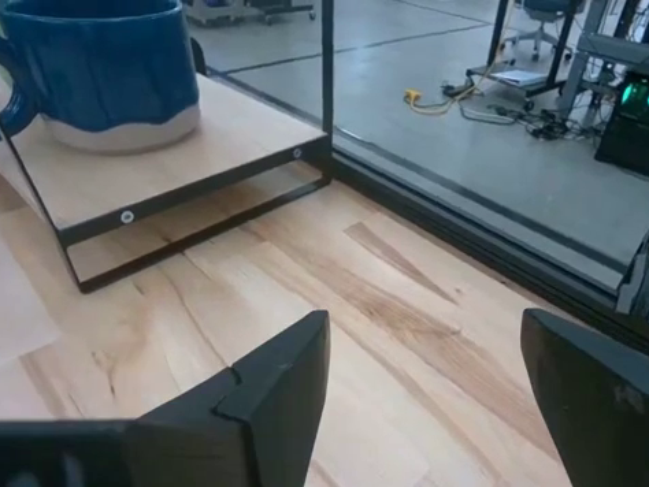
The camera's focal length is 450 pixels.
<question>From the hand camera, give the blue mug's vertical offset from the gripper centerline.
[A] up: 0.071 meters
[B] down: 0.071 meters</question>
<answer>[A] up: 0.071 meters</answer>
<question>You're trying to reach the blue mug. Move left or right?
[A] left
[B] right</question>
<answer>[A] left</answer>
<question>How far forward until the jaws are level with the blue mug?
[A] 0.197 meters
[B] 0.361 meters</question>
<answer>[A] 0.197 meters</answer>
